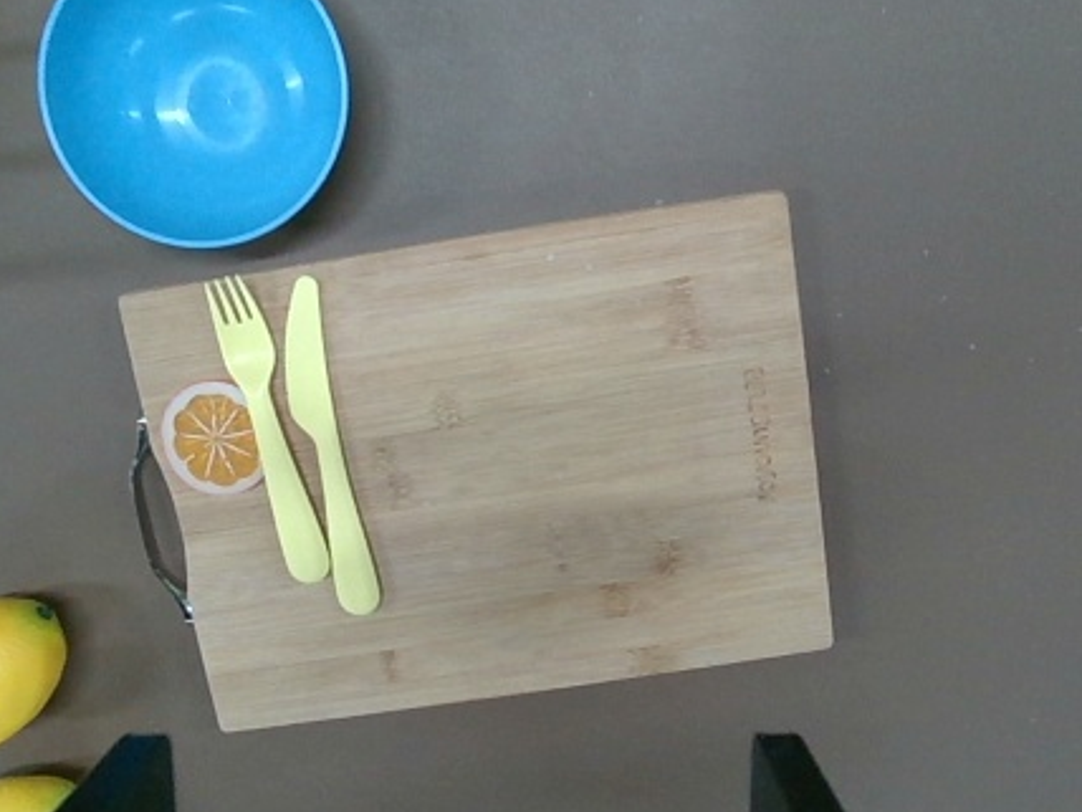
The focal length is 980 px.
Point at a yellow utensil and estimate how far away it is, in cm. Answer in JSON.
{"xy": [241, 325], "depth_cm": 47.7}
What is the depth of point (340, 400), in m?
0.488
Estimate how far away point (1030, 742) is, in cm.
53.3
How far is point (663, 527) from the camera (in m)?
0.499
